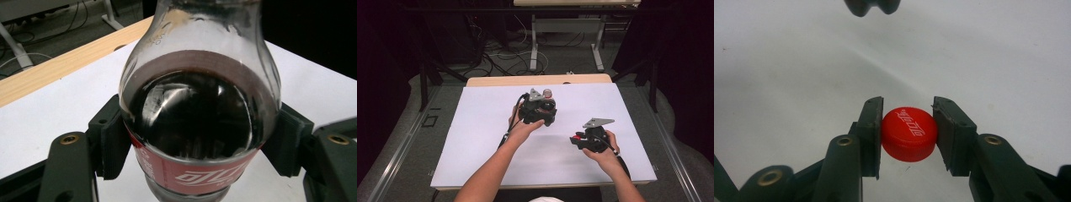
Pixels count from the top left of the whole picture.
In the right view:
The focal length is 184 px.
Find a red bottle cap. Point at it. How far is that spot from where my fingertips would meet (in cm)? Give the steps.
Where the fingertips would meet: pixel (906, 111), depth ≈ 11.2 cm
Red bottle cap: pixel (909, 134), depth ≈ 8.6 cm
Ahead = object depth - fingertip depth = 8.6 - 11.2 = -2.6 cm
Right of the fingertips ≈ -0.1 cm
Down from the fingertips ≈ 0.9 cm
Distance = sqrt(ahead^2 + right^2 + down^2) = sqrt((-2.6)^2 + (-0.1)^2 + 0.9^2) = 2.8 cm
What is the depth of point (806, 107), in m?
0.216
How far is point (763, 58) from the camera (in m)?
0.264
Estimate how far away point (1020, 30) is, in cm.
24.9
